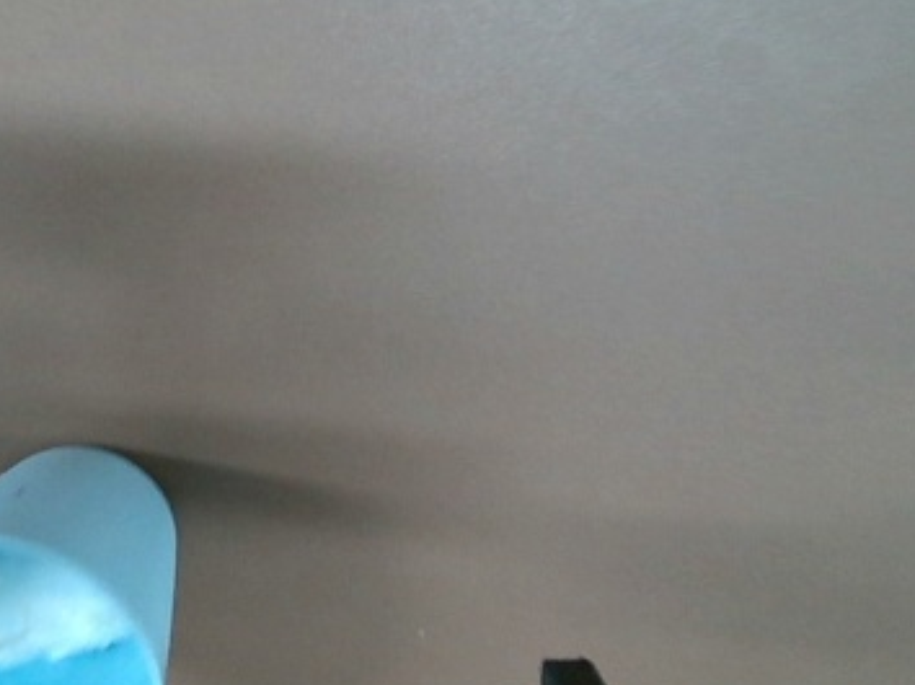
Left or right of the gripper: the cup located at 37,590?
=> left
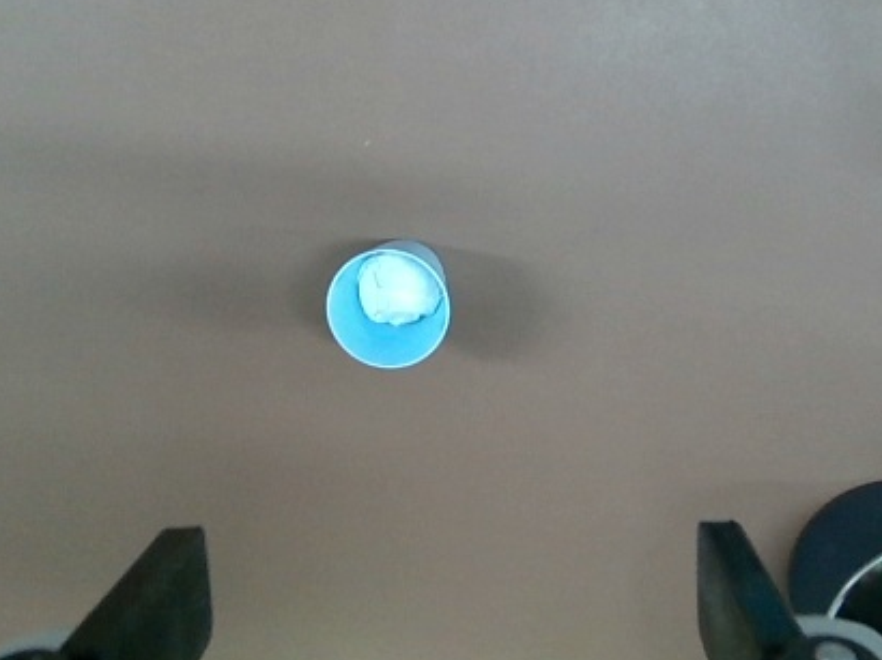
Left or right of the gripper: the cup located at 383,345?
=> left
